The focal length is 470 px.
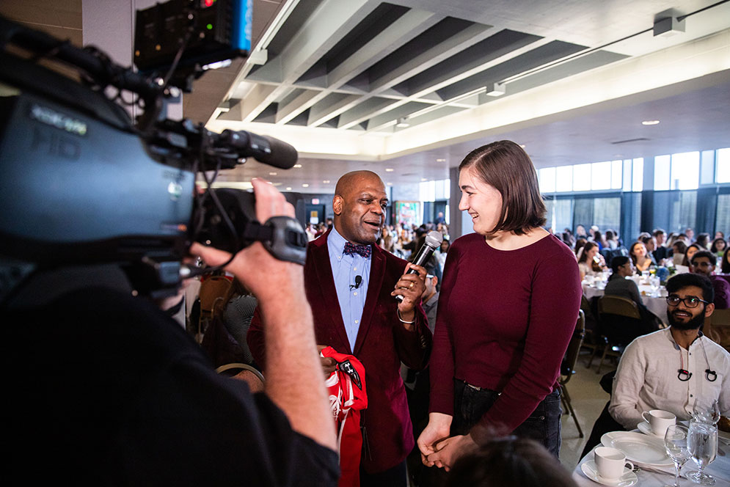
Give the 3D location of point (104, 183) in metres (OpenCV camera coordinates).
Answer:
(-0.28, -0.06, 0.50)

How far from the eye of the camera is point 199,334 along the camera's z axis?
187 inches

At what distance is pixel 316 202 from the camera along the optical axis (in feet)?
87.2

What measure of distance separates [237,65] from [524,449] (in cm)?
406

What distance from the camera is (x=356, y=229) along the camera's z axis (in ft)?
6.35

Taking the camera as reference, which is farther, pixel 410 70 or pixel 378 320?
pixel 410 70

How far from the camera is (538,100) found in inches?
259

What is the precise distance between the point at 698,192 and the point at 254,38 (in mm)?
15528

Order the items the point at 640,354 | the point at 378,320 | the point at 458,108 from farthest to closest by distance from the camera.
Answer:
the point at 458,108 > the point at 640,354 > the point at 378,320

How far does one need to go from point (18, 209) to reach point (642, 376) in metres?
2.66

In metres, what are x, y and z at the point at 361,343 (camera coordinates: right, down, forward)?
(-0.01, 0.38, 1.77)

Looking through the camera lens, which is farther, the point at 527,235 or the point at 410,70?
the point at 410,70

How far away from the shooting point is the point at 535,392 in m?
1.39

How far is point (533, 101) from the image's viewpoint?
668cm

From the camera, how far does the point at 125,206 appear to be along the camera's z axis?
524 mm

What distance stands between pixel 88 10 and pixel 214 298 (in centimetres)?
328

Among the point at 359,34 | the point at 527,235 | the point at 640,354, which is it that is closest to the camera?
the point at 527,235

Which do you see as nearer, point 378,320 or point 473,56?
point 378,320

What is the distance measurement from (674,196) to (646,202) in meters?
0.81

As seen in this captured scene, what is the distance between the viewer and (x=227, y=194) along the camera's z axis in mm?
710

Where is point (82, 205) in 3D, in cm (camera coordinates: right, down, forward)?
(-29, -4, 48)

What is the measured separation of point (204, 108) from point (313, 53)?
7.19ft

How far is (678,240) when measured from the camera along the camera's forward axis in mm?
8547
